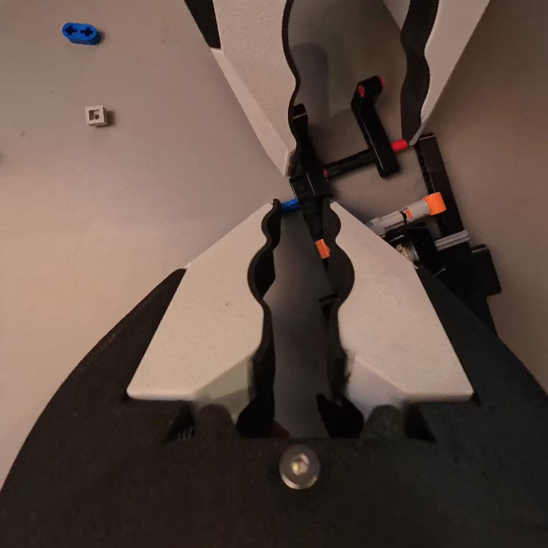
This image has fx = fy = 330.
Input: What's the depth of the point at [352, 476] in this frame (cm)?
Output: Estimated at 5.1 cm.
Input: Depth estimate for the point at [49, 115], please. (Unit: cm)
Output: The point at [49, 115] sits about 15.6 cm away.
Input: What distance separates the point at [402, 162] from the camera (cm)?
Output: I'd say 14.8 cm.
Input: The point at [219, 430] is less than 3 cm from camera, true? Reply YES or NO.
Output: NO
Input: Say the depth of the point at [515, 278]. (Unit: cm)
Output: About 14.8 cm from the camera.
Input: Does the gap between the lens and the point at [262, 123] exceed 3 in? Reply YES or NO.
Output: YES
